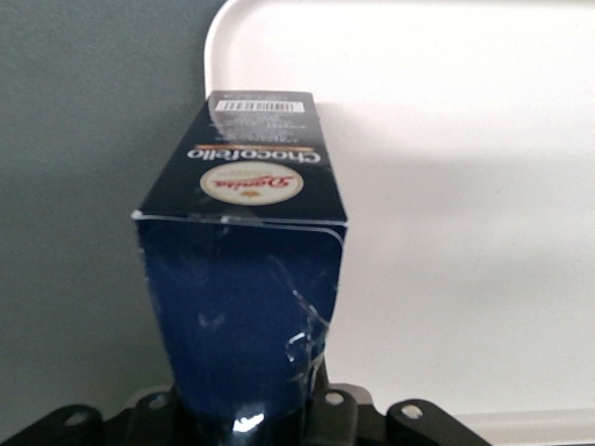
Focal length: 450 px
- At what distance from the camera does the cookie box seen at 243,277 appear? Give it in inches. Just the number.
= 3.4
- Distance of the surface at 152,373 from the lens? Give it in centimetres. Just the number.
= 26.7
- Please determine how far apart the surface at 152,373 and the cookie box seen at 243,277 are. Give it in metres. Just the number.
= 0.212
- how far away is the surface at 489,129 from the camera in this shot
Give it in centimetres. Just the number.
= 22.7
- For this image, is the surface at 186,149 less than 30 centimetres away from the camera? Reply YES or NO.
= YES
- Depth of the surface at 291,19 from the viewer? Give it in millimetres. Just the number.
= 203
